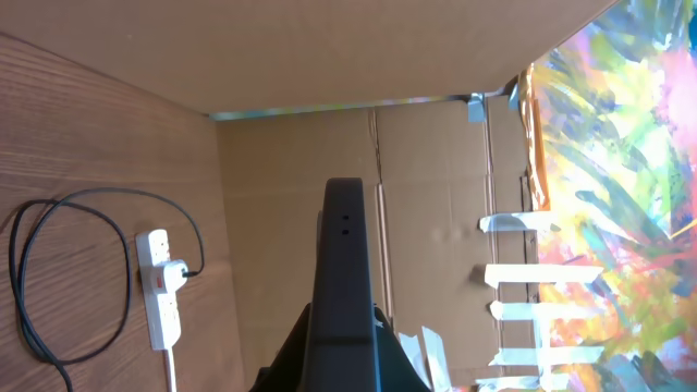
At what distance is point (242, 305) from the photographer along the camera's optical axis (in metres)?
1.01

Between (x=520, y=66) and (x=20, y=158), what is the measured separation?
31.52 inches

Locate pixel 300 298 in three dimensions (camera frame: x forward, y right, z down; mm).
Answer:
(1003, -140, 291)

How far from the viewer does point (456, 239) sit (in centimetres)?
97.8

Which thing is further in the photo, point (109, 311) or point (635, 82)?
point (635, 82)

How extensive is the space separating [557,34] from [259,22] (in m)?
0.45

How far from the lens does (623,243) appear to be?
980mm

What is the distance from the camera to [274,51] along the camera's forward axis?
51.7cm

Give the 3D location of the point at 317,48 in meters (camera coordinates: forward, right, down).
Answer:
(0.515, -0.047, -0.216)

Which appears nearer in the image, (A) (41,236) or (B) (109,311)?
(A) (41,236)

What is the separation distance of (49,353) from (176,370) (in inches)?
12.19

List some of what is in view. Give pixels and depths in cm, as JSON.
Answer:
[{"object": "black plug", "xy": [192, 273], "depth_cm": 63.9}]

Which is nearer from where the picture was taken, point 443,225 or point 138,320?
point 138,320

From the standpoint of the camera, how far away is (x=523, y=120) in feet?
3.13

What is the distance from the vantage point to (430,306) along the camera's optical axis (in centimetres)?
99.2

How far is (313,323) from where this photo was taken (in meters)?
0.07

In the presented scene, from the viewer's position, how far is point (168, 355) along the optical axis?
2.093 ft

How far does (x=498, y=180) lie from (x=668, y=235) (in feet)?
1.68
